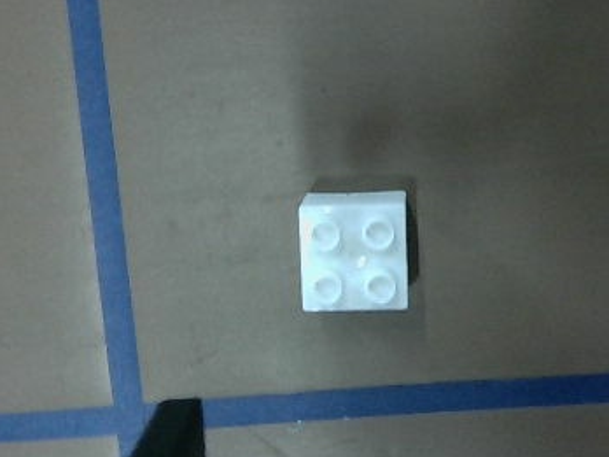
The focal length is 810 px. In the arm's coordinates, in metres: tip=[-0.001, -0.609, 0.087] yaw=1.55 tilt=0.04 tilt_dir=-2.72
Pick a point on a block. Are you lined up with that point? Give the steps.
Block: at (350, 233)
Going straight down, the gripper lands at: (440, 271)
Gap right in the image ≈ -0.027 m
Gap up in the image ≈ 0.016 m
Image right, in the arm's axes = (cos(yaw), sin(yaw)) = (cos(1.55), sin(1.55)) = (0.021, 1.000)
Image up, in the arm's axes = (-sin(yaw), cos(yaw)) = (-1.000, 0.021)
Move = gap right × image right + gap up × image up = -0.027 × (0.021, 1.000) + 0.016 × (-1.000, 0.021) = (-0.017, -0.027) m
Goal = tip + move = (-0.001, -0.609) + (-0.017, -0.027) = (-0.018, -0.636) m
Length of the move = √((-0.017)² + (-0.027)²) = 0.032 m
Lined up (within 0.02 m)? 0.032 ≥ 0.02, so no
